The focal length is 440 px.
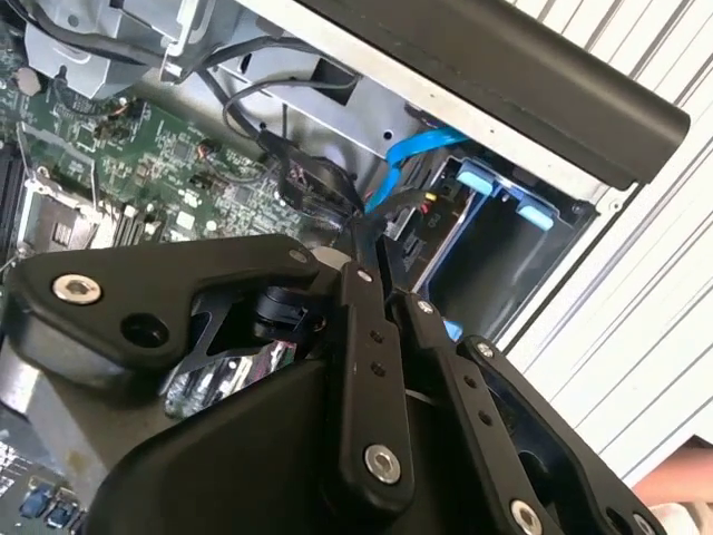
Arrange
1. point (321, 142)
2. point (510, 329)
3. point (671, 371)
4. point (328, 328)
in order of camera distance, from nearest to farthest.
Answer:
point (328, 328) < point (510, 329) < point (321, 142) < point (671, 371)

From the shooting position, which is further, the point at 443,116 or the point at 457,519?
the point at 443,116

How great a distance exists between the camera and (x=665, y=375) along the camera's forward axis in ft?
1.266

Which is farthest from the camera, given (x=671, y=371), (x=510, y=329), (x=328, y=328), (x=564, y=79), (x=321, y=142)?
(x=671, y=371)

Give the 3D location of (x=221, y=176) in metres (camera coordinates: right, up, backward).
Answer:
(-0.107, 0.071, -0.351)

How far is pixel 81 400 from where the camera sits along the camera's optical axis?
0.065 meters

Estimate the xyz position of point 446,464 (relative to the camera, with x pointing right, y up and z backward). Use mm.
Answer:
(17, -36, -79)

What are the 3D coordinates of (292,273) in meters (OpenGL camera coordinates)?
(-0.016, -0.002, -0.111)

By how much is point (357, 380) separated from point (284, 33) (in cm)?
21.4

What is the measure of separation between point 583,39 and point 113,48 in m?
0.289

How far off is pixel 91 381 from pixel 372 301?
62 millimetres

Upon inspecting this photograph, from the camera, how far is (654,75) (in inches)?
11.73

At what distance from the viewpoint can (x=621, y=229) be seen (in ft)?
1.125

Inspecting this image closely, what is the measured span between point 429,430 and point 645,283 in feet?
1.152

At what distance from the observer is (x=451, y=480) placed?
7.6cm

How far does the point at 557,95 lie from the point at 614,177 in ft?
0.136

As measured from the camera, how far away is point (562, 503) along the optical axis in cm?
8.7

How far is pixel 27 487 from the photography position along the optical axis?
362 mm

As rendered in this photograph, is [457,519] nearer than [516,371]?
Yes

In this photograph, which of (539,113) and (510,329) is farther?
(510,329)

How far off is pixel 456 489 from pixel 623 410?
0.416m

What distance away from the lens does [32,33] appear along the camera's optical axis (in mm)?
255

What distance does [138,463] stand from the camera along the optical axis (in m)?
0.056
